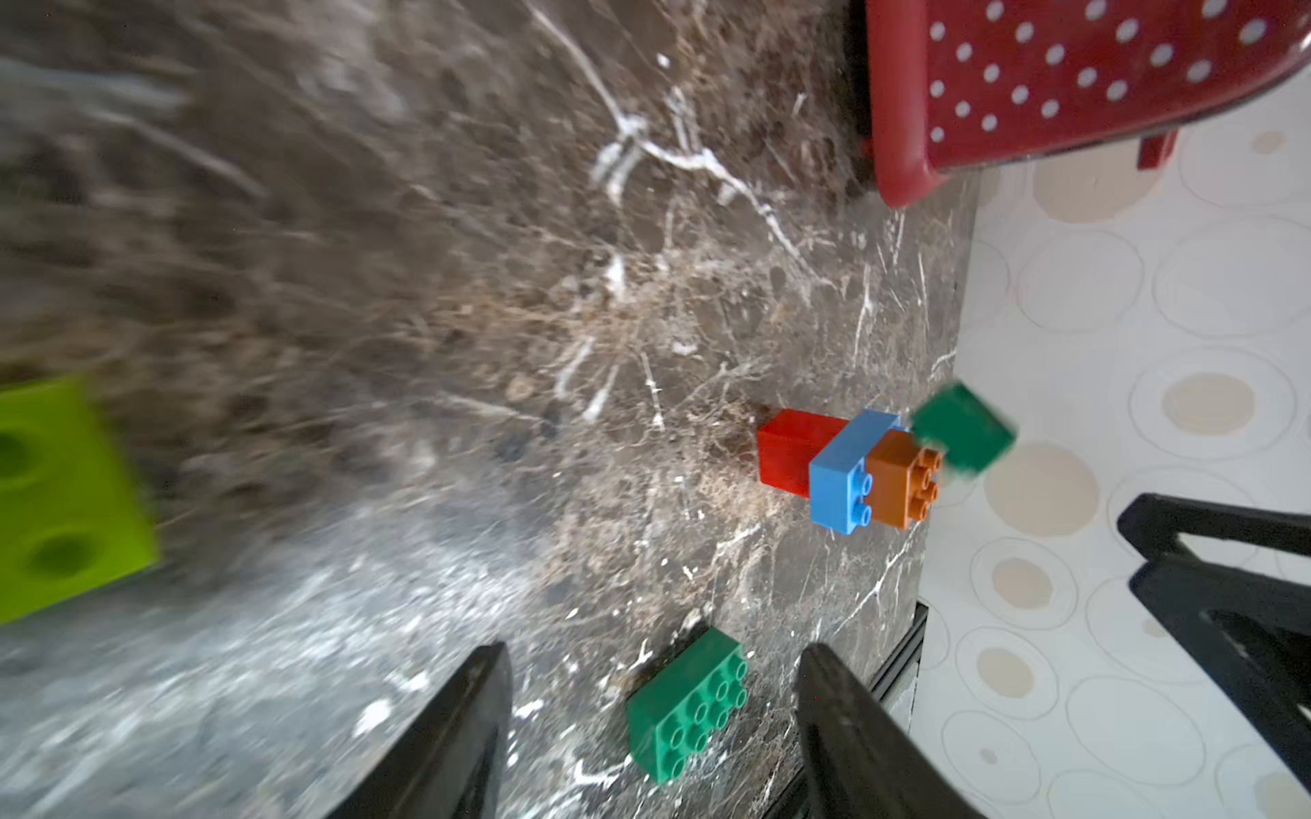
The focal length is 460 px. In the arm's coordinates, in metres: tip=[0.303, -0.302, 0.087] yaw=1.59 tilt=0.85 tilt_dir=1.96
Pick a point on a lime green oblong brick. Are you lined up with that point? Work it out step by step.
Lime green oblong brick: pixel (707, 672)
Spot straight below the gripper: (478, 547)
Offset right in the picture ≈ 0.099 m
Offset up in the picture ≈ -0.091 m
Picture right, in the arm's axes = (cos(yaw), sin(yaw)) = (cos(1.59), sin(1.59)) = (-0.019, 1.000)
Picture up, in the arm's axes = (-sin(yaw), cos(yaw)) = (-1.000, -0.019)
Move = offset right × picture right + offset up × picture up = 0.099 × (-0.019, 1.000) + (-0.091) × (-1.000, -0.019) = (0.089, 0.101) m
New position = tip + move = (0.303, -0.302) + (0.089, 0.101) = (0.392, -0.201) m
Length of the move = √(0.089² + 0.101²) = 0.135 m
Lined up (within 0.02 m)? 0.135 ≥ 0.02, so no
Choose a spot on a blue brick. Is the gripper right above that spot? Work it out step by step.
Blue brick: pixel (840, 479)
Spot straight below the gripper: (478, 547)
Offset right in the picture ≈ 0.142 m
Offset up in the picture ≈ -0.001 m
Picture right, in the arm's axes = (cos(yaw), sin(yaw)) = (cos(1.59), sin(1.59)) = (-0.019, 1.000)
Picture up, in the arm's axes = (-sin(yaw), cos(yaw)) = (-1.000, -0.019)
Move = offset right × picture right + offset up × picture up = 0.142 × (-0.019, 1.000) + (-0.001) × (-1.000, -0.019) = (-0.002, 0.142) m
New position = tip + move = (0.303, -0.302) + (-0.002, 0.142) = (0.301, -0.160) m
Length of the move = √((-0.002)² + 0.142²) = 0.142 m
Lined up (within 0.02 m)? 0.142 ≥ 0.02, so no
